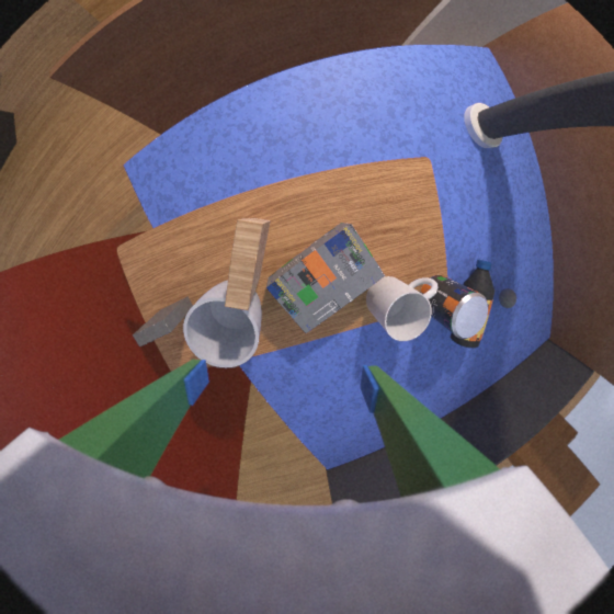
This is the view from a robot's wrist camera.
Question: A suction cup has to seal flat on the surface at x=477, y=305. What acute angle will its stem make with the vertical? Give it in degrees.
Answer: 0

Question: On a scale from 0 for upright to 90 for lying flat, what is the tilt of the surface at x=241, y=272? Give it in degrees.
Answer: 90

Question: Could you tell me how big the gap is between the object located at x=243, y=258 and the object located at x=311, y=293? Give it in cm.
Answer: 1.3

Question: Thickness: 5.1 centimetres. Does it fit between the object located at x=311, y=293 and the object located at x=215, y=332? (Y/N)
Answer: N

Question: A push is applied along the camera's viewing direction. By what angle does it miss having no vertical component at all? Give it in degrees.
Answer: 68

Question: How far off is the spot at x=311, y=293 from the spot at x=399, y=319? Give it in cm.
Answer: 16.5

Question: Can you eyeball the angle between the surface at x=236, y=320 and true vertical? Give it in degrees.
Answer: 90

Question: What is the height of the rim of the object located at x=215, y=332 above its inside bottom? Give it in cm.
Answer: 9.7

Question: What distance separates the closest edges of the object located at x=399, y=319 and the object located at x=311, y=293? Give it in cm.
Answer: 2.3

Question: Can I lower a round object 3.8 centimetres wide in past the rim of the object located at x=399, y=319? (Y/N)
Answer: Y

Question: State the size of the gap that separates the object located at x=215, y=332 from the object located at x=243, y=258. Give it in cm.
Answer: 0.8

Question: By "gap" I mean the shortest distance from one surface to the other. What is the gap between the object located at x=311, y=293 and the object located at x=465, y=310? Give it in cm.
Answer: 10.1

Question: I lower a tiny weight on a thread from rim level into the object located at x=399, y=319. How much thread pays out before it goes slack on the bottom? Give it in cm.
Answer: 8.0

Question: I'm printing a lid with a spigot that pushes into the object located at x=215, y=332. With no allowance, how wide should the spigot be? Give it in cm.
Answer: 8.8

